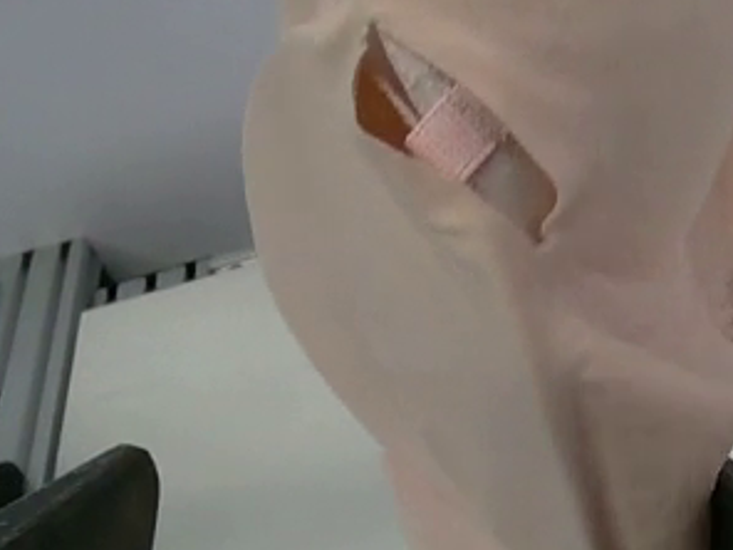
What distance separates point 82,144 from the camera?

Maybe 0.679 meters.

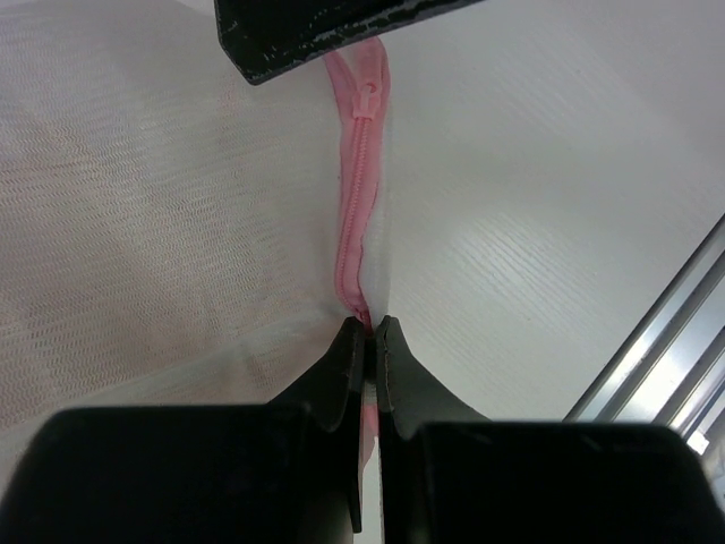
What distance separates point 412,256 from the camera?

Maybe 0.257 meters.

